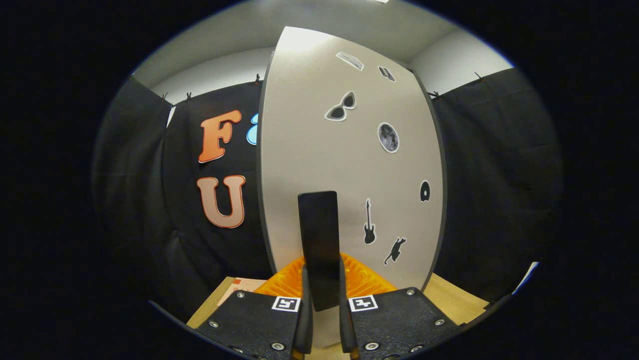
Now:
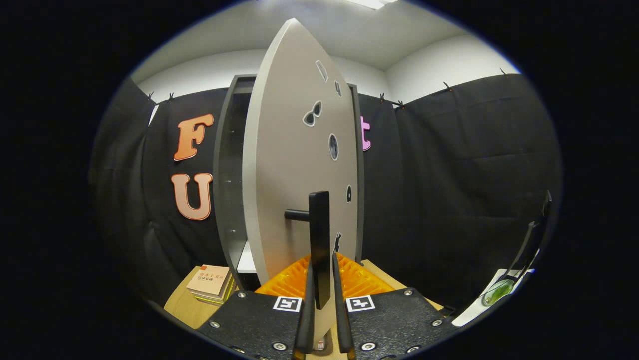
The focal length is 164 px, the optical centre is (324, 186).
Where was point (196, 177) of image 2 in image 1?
[226, 179]
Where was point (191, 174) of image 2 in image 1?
[220, 176]
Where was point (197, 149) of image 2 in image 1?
[225, 149]
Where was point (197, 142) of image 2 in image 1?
[225, 140]
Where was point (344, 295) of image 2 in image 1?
on the gripper
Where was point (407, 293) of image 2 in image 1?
on the gripper
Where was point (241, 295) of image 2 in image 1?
on the gripper
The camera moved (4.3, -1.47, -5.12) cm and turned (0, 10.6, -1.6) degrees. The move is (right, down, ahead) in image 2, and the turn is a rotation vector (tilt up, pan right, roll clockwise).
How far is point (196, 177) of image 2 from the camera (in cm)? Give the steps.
In image 1: (226, 179)
Lens distortion: too large to triangulate
Estimated depth ≈ 67.4 cm
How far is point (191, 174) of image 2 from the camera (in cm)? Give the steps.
In image 1: (220, 176)
Lens distortion: too large to triangulate
Estimated depth ≈ 66.4 cm
